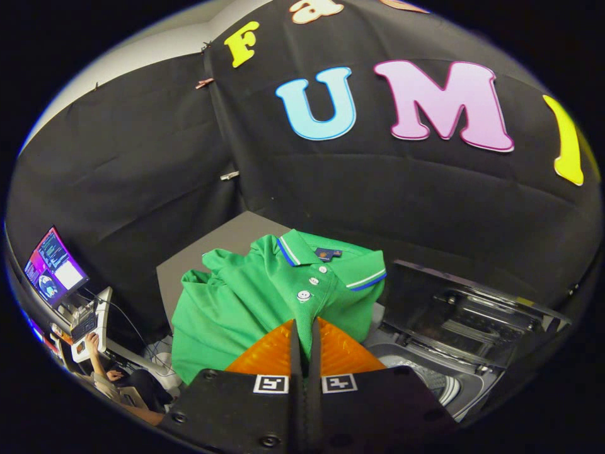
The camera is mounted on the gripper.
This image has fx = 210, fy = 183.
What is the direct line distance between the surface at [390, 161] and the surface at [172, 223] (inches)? about 46.3 in
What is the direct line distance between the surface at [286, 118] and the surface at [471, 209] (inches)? about 31.1 in
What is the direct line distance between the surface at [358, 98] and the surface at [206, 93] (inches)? about 37.4 in
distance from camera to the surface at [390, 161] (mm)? about 600 mm
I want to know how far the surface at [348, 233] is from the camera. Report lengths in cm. about 94.7 cm
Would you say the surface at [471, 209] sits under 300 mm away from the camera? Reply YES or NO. NO
